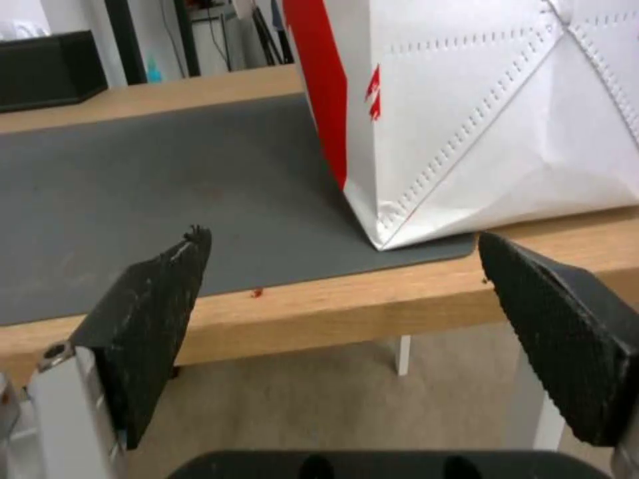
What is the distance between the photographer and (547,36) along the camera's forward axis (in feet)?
0.580

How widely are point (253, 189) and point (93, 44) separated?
0.672m

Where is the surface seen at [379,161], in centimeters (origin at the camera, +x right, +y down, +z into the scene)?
(3.7, -3.5, 20.3)

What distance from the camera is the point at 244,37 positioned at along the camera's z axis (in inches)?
89.53

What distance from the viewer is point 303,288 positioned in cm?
20.6

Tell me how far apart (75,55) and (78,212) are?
51.7 cm

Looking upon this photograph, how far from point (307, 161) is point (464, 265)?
0.597 ft

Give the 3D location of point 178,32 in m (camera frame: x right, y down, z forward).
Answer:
(-0.565, -0.606, 1.278)

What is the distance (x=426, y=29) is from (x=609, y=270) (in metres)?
0.159

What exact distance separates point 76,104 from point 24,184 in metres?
0.377

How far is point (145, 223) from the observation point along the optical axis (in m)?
0.277

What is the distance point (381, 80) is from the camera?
187 mm

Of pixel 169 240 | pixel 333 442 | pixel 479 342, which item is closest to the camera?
pixel 169 240

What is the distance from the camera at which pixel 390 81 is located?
0.614 ft

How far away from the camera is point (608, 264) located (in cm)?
20.2

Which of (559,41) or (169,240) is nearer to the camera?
(559,41)

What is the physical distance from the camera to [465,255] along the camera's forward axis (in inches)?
8.43

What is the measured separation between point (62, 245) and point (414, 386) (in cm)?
99.9

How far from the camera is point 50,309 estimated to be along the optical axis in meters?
0.211

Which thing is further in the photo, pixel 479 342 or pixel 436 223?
pixel 479 342

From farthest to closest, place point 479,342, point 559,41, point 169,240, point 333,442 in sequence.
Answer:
point 479,342 → point 333,442 → point 169,240 → point 559,41

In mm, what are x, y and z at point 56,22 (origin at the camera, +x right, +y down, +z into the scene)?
(-605, -366, 737)

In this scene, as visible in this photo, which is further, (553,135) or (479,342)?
(479,342)
